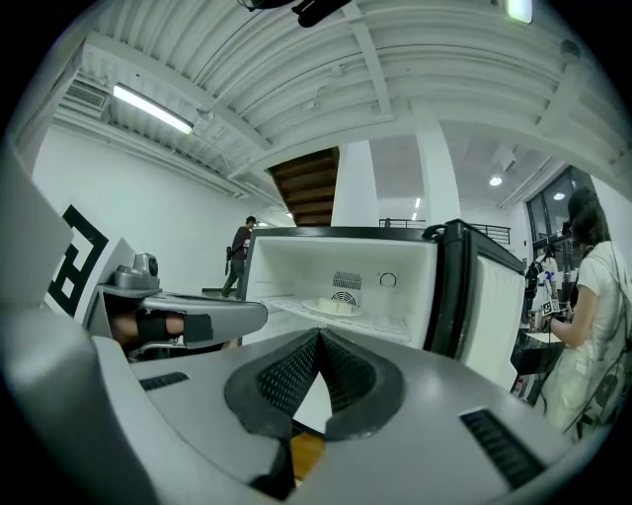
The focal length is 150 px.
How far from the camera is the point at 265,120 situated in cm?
189.2

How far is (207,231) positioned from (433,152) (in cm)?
476.8

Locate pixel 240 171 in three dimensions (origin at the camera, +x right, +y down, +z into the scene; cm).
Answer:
(-162.8, -184.6, 281.3)

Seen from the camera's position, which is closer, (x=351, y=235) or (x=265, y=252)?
(x=351, y=235)

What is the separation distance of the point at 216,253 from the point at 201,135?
2964 millimetres

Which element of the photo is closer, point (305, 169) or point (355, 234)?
point (355, 234)

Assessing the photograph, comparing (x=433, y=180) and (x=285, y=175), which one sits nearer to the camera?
(x=433, y=180)

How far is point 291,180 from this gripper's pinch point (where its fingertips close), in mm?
3446

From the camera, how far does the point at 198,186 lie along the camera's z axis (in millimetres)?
3109

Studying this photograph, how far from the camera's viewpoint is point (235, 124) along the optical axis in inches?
69.46

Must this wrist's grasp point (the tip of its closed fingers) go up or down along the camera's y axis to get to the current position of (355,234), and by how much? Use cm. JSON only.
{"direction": "up", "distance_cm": 10.0}

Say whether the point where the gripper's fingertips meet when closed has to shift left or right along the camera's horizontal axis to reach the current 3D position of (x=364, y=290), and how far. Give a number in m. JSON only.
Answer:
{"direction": "right", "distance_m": 0.164}

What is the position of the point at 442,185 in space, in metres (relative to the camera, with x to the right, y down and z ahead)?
(1.163, -0.638, 1.047)

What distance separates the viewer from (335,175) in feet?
8.526

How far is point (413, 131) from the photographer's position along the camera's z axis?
138.5 cm

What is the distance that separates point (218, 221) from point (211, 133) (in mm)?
2299

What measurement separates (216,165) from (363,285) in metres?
4.398

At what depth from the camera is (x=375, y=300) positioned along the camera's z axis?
435 millimetres

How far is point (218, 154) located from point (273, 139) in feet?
4.723

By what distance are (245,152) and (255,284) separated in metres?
3.368

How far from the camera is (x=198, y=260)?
340.5 cm

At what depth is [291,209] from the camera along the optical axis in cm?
363.3

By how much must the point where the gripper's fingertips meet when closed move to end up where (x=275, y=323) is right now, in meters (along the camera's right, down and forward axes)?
(-0.138, 0.190, 0.398)

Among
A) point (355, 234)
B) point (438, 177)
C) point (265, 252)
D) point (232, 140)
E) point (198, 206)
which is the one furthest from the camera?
point (198, 206)

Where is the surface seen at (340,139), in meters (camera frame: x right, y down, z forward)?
(0.369, -1.726, 1.880)

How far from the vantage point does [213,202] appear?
11.548ft

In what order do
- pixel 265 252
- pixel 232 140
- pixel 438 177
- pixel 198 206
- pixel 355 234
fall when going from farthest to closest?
1. pixel 198 206
2. pixel 232 140
3. pixel 438 177
4. pixel 265 252
5. pixel 355 234
